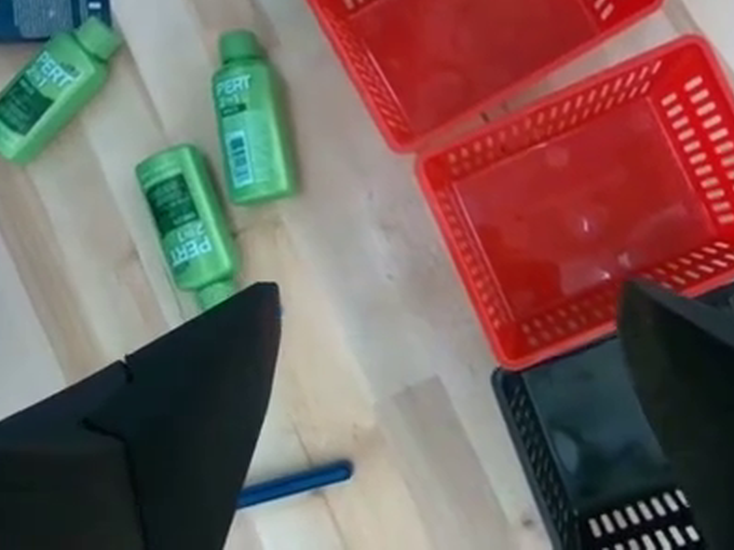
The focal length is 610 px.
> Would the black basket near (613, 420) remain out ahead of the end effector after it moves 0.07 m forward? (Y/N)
Y
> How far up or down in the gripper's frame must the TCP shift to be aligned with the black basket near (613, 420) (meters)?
0.166 m down
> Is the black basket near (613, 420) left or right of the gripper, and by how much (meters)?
0.103 m to the right
